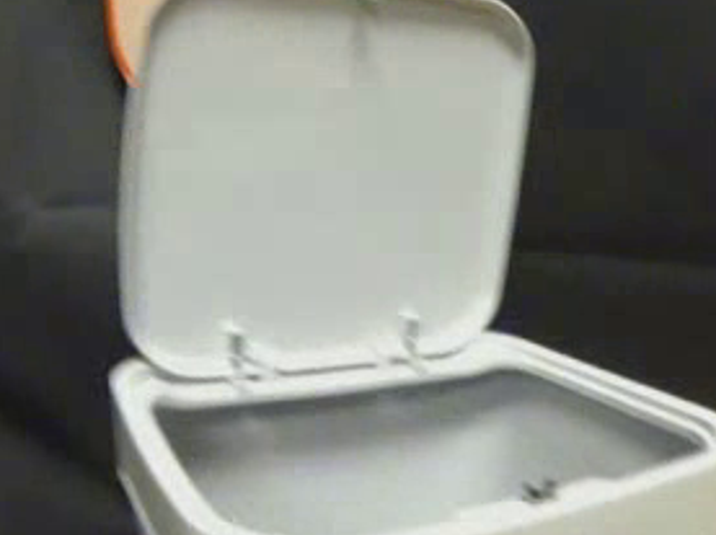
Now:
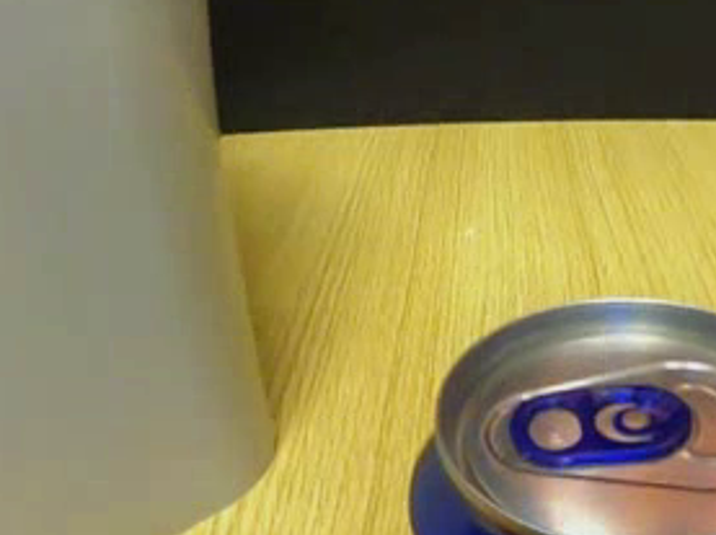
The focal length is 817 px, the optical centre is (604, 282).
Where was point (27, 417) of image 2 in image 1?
out of view
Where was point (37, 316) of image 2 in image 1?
out of view
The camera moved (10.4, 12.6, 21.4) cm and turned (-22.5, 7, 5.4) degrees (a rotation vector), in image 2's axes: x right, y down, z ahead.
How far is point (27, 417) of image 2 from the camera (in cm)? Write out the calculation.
In image 1: out of view, so can't triangulate
Depth ≈ 16.7 cm
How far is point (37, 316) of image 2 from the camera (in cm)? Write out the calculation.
In image 1: out of view, so can't triangulate
Depth ≈ 16.2 cm
